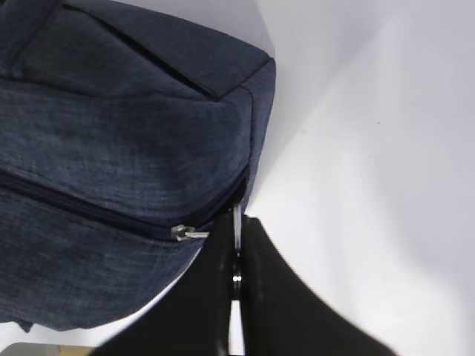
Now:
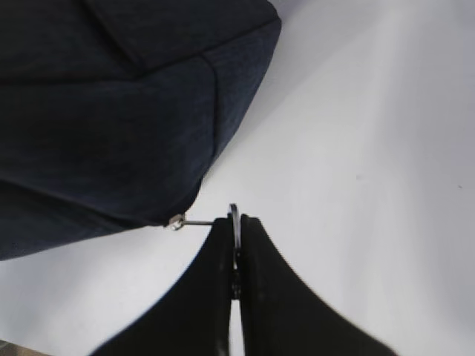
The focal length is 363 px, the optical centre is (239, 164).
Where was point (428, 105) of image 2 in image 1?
[344, 79]
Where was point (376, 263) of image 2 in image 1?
[334, 212]
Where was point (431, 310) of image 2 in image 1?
[385, 242]
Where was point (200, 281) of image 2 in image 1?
on the gripper
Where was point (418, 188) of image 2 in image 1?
[351, 144]
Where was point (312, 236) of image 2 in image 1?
[281, 200]
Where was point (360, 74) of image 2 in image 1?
[289, 65]
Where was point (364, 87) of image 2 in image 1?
[295, 74]
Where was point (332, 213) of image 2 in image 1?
[292, 179]
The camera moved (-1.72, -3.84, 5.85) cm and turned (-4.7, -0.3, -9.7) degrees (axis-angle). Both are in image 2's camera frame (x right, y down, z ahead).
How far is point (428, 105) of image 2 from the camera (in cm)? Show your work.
Match in image 1: (344, 79)
Lens distortion: small
Without the rotation = (344, 79) rotated by (4.7, 0.3, 9.7) degrees = (364, 67)
Disparity in x = 364 - 428 = -64 px
Pixels from centre = 364 - 239 = 125 px
Depth = (focal length * move right - pixels from centre * move ahead) / disparity = (363 * (-1.72) - 125 * 5.85) / (-64) = (-624.36 - 731.25) / (-64) = -1355.61 / (-64) = 21.2 cm
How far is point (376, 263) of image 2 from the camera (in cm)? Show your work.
Match in image 1: (334, 212)
Lens distortion: small
Without the rotation = (334, 212) rotated by (4.7, 0.3, 9.7) degrees = (328, 197)
Disparity in y = 197 - 263 = -66 px
Pixels from centre = 197 - 164 = 33 px
Depth = (focal length * move down - pixels from centre * move ahead) / disparity = (363 * (-3.84) - 33 * 5.85) / (-66) = (-1393.92 - 193.05) / (-66) = -1586.97 / (-66) = 24.0 cm
